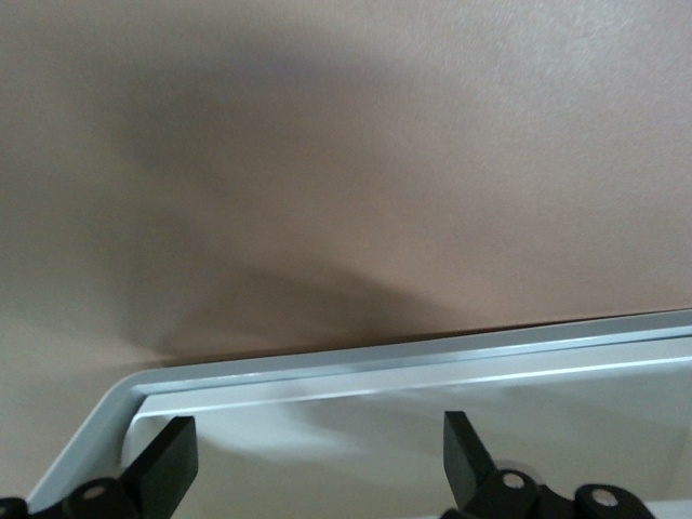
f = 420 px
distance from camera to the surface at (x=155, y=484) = 0.119 m
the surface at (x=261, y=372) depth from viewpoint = 0.188 m
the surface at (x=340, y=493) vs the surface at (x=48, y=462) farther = The surface at (x=48, y=462)
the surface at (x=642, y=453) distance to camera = 0.189 m
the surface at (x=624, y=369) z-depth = 0.164 m
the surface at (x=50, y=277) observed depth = 0.186 m
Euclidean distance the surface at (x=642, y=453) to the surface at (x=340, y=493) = 0.143 m
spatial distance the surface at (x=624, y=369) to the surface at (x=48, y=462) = 0.319 m
